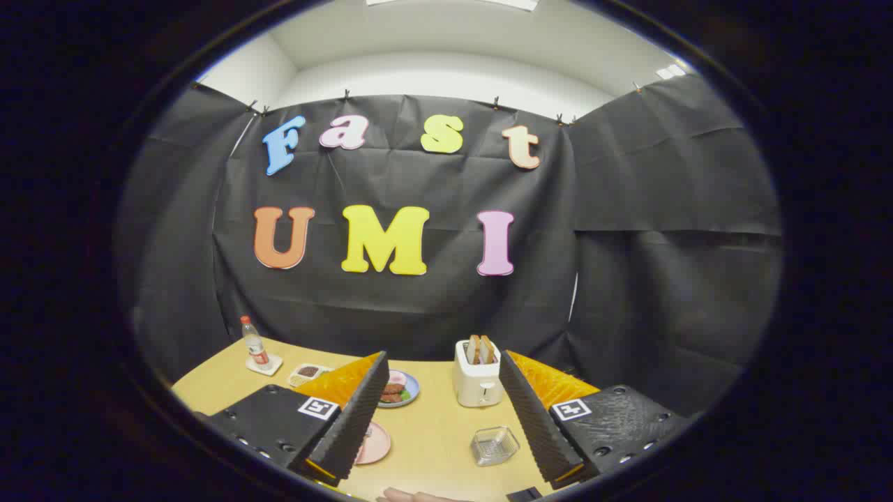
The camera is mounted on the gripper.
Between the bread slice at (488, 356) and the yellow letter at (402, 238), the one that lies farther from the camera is the yellow letter.
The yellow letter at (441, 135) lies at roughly 92.1 centimeters from the camera.
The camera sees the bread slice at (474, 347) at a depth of 57.5 centimeters.
